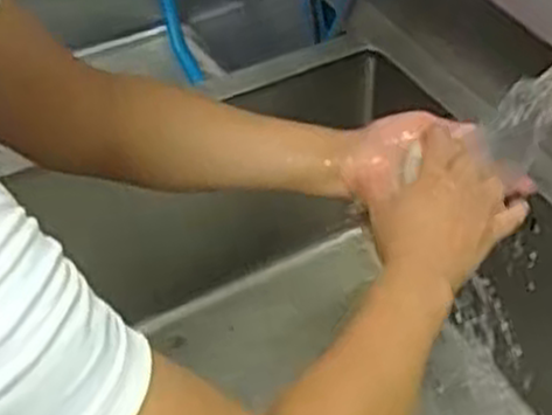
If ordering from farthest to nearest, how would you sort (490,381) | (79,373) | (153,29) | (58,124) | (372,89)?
1. (153,29)
2. (372,89)
3. (490,381)
4. (58,124)
5. (79,373)

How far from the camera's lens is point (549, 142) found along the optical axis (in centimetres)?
67.8

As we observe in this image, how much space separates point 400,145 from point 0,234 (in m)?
0.424

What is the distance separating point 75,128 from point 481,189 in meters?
0.290

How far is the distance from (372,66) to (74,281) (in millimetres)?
684

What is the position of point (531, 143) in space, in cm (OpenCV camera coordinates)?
(18.9, -4.8, 67.9)

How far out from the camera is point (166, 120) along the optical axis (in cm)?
67.2

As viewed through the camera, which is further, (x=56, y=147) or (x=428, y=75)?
(x=428, y=75)

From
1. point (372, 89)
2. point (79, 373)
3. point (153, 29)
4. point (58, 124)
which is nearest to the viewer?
point (79, 373)

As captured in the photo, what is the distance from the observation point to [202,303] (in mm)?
1112

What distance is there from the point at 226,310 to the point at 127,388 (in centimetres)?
72.3

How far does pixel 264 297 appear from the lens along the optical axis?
3.622 ft

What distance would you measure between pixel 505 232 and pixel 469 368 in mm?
270

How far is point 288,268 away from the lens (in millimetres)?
1134

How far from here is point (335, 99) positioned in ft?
3.288

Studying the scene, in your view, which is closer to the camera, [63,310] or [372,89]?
[63,310]

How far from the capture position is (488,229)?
2.135 ft

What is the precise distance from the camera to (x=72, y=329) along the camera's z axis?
35.5 centimetres

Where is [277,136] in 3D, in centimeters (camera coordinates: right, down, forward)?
(0.1, -5.4, 71.4)

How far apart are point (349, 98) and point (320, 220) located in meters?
0.160

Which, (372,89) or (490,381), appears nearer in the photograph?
(490,381)

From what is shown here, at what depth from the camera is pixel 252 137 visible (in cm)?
70.9

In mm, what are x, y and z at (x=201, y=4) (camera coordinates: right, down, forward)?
(-117, -321, 1493)
